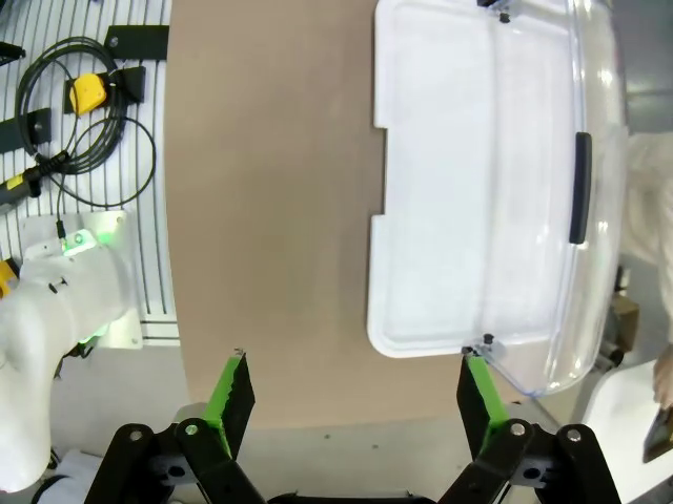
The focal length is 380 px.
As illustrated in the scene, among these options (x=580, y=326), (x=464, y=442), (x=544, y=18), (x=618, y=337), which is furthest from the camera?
(x=464, y=442)

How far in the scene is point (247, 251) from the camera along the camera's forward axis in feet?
1.48

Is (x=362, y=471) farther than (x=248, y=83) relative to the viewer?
Yes

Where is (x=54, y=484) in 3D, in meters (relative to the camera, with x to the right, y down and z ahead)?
(-1.441, 1.135, 1.294)

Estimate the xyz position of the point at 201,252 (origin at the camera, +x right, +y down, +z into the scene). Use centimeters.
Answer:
(-16.5, -1.1, 44.3)

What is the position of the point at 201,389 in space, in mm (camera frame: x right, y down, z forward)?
(-190, 178, 489)

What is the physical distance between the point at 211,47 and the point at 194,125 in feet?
0.32

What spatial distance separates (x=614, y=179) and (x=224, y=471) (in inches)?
14.30

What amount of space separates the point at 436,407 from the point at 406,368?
101 mm

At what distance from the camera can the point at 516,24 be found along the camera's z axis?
0.39 metres

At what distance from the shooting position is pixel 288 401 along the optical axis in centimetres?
51.0

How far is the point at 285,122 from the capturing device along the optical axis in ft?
1.37

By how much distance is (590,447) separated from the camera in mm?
77

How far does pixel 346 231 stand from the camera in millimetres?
458

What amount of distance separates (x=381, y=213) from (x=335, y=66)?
18.5cm

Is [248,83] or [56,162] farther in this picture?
[56,162]

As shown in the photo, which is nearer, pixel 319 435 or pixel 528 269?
pixel 528 269

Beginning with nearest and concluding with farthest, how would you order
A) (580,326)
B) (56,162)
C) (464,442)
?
(580,326), (56,162), (464,442)

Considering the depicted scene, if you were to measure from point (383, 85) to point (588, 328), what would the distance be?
34.4cm

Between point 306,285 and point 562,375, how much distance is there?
1.039ft

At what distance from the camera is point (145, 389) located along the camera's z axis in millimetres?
1501

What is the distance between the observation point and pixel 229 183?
0.43 meters

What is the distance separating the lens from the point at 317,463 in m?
1.63
